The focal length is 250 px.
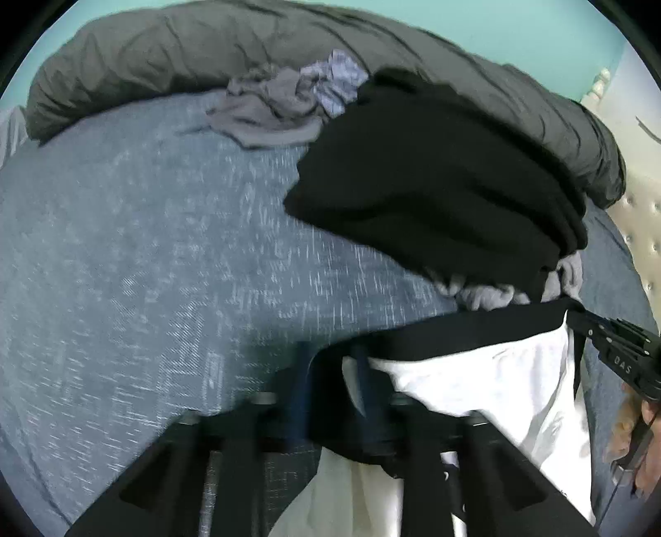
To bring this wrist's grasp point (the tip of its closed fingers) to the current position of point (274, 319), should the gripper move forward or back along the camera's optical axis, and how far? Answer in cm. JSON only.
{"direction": "forward", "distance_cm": 2.8}

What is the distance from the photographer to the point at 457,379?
0.481ft

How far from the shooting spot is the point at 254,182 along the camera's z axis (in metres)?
0.216

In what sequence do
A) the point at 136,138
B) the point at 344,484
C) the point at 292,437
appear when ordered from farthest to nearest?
1. the point at 136,138
2. the point at 344,484
3. the point at 292,437

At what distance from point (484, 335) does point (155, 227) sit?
271mm

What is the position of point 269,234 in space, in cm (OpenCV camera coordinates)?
(-4.7, -3.5, 19.0)

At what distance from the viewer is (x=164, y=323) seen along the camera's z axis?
0.139m

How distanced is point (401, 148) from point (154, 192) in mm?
218

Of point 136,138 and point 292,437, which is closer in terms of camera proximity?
point 292,437

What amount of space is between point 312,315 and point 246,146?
0.203 meters

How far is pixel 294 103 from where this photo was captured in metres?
0.266

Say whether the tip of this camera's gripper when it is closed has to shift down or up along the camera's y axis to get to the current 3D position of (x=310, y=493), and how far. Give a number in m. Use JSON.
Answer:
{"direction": "down", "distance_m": 0.086}

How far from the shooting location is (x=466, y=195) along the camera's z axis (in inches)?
5.73

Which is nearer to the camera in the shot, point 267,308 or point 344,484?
point 344,484

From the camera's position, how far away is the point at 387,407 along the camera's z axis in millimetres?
75

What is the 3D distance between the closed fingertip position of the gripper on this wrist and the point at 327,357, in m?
0.006

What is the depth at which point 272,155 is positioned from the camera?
0.793 feet

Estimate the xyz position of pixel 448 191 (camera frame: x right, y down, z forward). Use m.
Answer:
(0.076, -0.058, 0.146)

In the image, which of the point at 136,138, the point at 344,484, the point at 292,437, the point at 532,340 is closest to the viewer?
the point at 292,437

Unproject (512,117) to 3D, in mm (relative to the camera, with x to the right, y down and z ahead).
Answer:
(388, -348, 353)

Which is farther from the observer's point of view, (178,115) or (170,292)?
(178,115)

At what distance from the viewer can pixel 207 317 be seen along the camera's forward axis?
0.148 metres

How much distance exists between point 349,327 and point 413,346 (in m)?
0.045

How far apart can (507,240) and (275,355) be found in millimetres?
178

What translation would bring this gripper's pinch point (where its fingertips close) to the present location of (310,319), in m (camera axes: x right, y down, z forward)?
(-0.013, -0.009, 0.033)

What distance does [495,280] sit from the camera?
16.1 cm

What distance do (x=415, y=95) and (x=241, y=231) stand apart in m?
0.174
